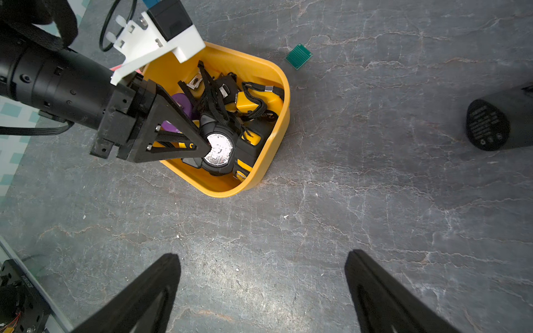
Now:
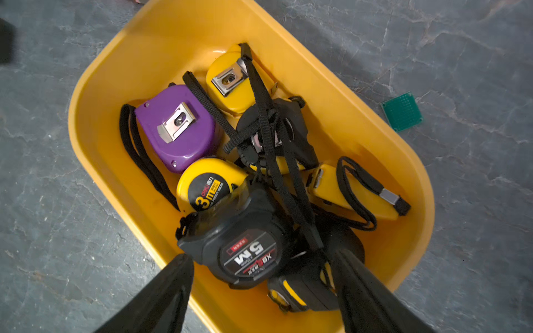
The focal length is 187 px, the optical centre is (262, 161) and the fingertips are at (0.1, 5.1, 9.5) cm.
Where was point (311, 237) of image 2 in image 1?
[235, 122]
